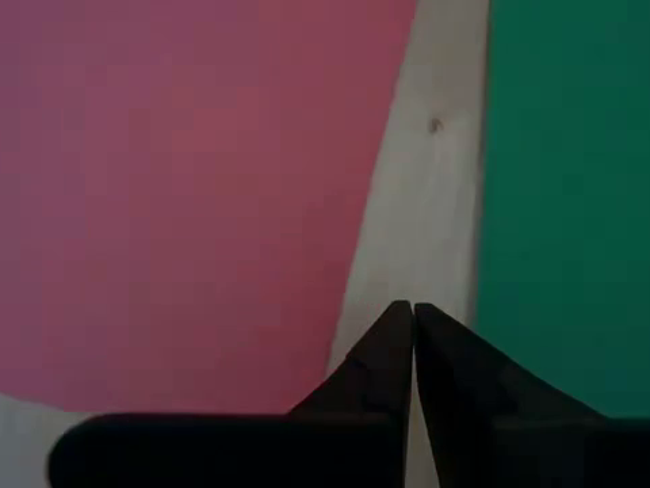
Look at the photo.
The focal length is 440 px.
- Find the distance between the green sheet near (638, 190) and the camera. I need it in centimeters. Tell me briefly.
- Depth: 11.9 cm.
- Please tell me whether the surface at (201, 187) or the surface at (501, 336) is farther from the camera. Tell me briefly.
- Farther: the surface at (201, 187)
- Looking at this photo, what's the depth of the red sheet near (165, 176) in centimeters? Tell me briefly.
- Somewhere near 14.0 cm.
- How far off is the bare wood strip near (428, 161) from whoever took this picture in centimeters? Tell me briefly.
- It's roughly 12.9 cm from the lens.
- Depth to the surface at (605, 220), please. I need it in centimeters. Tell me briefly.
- The surface at (605, 220) sits about 11.9 cm away.
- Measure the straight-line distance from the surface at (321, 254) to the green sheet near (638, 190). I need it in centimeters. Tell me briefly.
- I'd say 9.5 cm.
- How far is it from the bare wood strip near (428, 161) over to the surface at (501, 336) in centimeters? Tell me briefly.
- ~5.5 cm
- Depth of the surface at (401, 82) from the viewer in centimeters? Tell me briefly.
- 13.5 cm from the camera.
